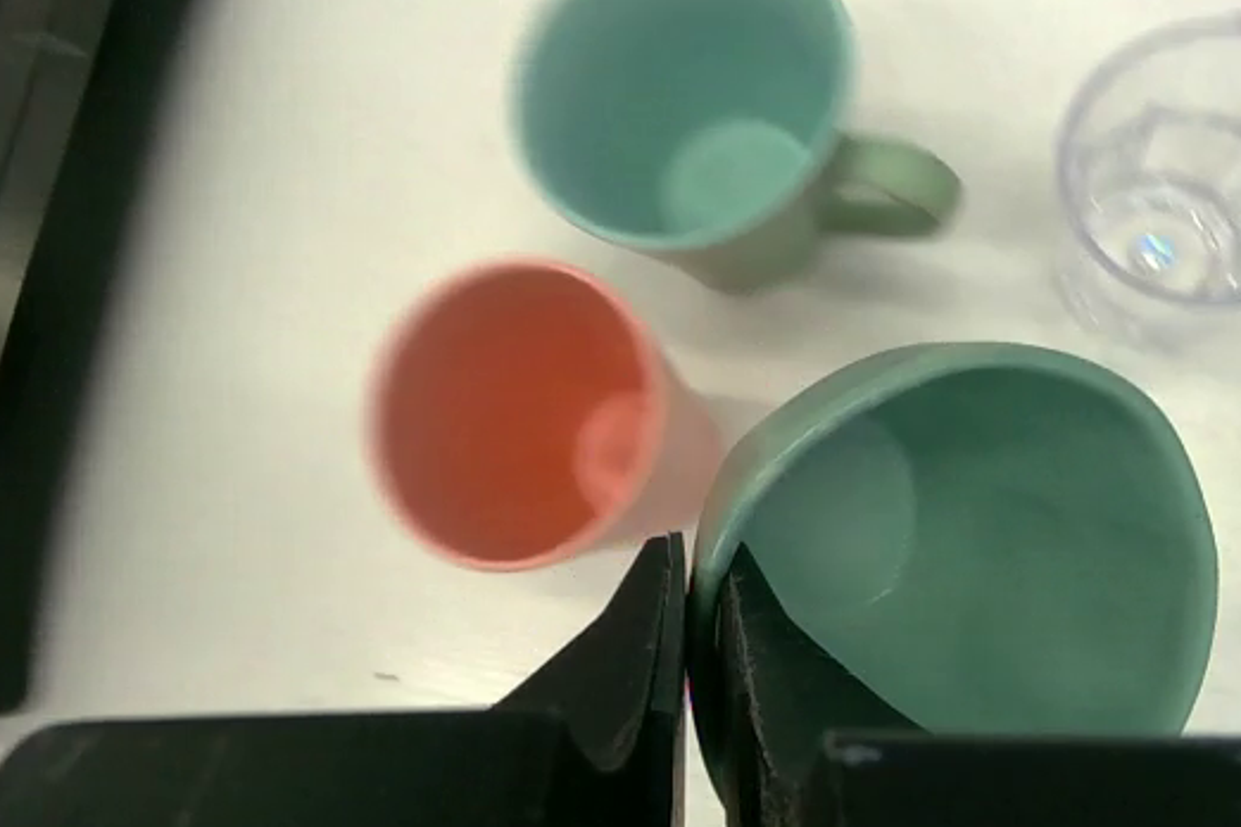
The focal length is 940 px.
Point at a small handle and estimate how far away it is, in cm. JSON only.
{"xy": [887, 186], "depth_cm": 27.0}
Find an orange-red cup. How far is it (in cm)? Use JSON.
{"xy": [538, 431], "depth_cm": 34.5}
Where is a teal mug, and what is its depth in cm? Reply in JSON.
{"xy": [971, 519], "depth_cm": 17.7}
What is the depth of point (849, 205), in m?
0.325
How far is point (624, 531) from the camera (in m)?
0.264
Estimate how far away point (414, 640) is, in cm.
38.8
